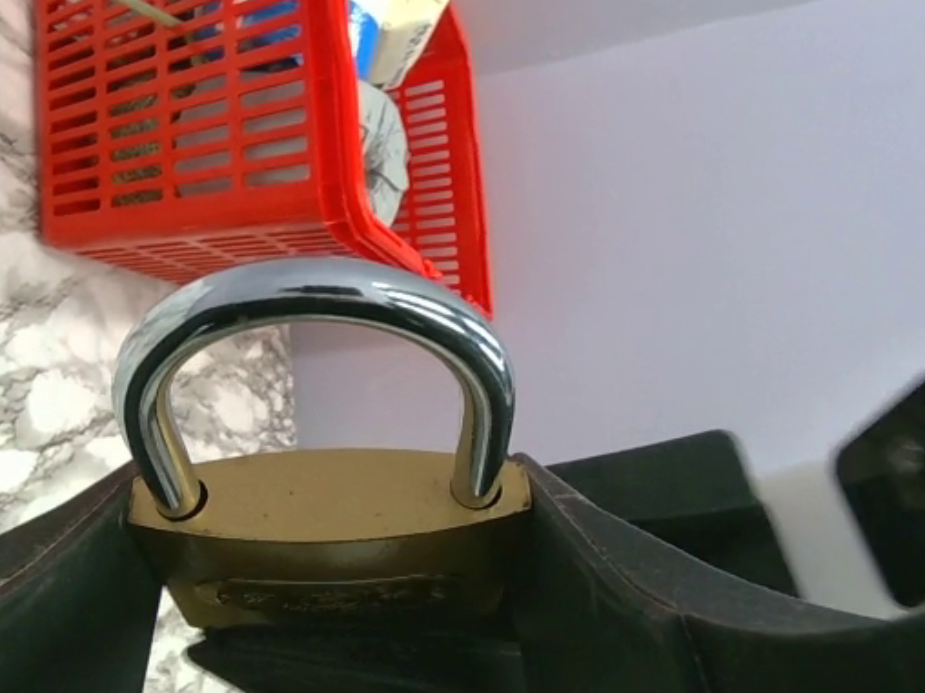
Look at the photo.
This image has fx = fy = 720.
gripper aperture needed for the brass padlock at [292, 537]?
roughly 2.1 inches

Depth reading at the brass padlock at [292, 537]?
roughly 4.4 inches

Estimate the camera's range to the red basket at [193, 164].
roughly 16.5 inches

